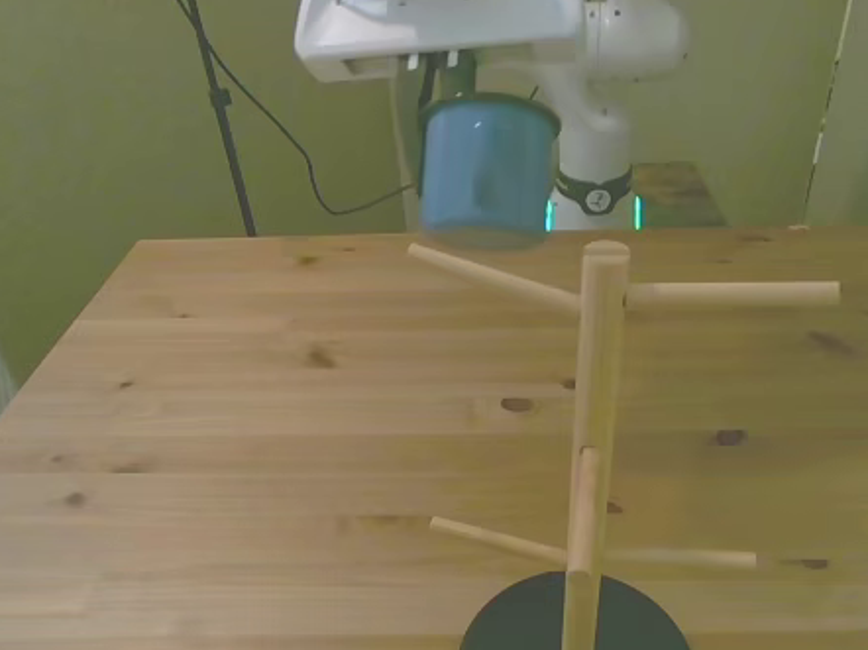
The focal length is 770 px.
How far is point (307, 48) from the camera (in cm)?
53.3
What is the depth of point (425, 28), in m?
0.512
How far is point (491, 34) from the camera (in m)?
0.505
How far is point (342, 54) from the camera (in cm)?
53.6
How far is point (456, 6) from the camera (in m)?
0.511
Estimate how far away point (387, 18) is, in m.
0.520
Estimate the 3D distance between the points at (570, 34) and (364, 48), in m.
0.146
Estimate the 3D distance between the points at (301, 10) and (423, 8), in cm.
8.8
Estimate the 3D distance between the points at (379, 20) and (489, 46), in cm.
7.6
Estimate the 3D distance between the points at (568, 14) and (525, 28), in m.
0.029
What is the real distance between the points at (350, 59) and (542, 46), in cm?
13.7
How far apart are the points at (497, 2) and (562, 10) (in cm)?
4.4
